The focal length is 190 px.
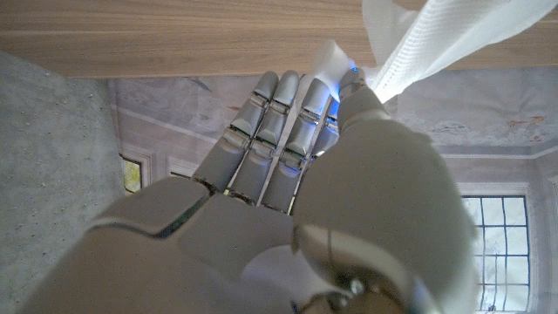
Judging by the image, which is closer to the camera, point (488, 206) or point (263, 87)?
point (263, 87)

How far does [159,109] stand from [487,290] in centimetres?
92.9

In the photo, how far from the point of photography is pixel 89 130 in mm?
539

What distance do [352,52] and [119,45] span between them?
46.1cm

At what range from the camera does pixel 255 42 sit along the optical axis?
1.208 ft

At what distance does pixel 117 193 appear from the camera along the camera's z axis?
24.21 inches

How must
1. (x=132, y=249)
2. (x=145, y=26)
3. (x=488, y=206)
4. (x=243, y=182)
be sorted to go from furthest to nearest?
(x=488, y=206), (x=145, y=26), (x=243, y=182), (x=132, y=249)

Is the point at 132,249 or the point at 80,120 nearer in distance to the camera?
the point at 132,249

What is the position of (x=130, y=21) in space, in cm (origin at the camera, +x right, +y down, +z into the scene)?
(-24.3, -21.0, 30.9)

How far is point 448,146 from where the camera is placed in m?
0.49

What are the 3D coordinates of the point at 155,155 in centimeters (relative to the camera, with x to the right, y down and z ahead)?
(-33.0, -1.9, 50.4)

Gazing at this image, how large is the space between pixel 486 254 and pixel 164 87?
0.90 metres

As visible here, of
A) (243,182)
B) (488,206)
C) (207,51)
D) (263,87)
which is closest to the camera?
(243,182)

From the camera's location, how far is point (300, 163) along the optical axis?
0.376 ft

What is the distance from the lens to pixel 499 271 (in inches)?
18.86

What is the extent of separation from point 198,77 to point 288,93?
0.47m

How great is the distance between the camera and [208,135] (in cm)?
49.7

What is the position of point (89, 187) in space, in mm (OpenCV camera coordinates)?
(-534, 62, 536)

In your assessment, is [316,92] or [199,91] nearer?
[316,92]

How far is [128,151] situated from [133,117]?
3.29 inches

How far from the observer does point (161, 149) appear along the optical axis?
0.50 m

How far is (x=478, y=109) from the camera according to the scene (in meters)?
0.50

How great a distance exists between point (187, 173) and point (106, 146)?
0.993ft
